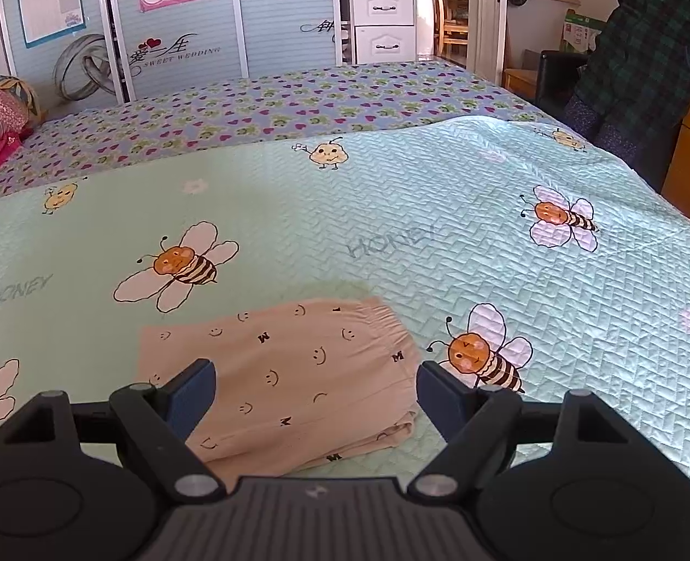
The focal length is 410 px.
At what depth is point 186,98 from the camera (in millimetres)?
1165

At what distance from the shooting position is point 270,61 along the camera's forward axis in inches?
78.52

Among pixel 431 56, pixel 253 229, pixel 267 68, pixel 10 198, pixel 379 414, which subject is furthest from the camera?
pixel 431 56

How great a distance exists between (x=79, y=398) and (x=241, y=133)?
2.303ft

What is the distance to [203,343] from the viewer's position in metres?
0.366

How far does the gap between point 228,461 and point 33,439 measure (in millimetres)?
252

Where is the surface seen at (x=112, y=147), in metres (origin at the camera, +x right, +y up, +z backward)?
(-0.590, 0.339, -0.879)

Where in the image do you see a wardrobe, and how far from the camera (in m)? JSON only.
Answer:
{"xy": [164, 1], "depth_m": 1.610}

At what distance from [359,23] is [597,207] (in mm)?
1896

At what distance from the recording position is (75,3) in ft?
4.723

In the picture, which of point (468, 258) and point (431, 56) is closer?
point (468, 258)

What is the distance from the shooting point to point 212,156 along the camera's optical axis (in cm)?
76.4

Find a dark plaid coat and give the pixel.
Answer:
(661, 33)

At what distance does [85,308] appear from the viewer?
1.440 ft

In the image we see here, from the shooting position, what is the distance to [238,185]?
2.174 feet

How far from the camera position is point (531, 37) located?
205.1 centimetres

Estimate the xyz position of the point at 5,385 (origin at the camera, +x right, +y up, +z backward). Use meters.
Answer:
(-0.393, -0.127, -0.342)

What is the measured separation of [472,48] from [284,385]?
10.118 ft

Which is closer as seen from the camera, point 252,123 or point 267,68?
point 252,123
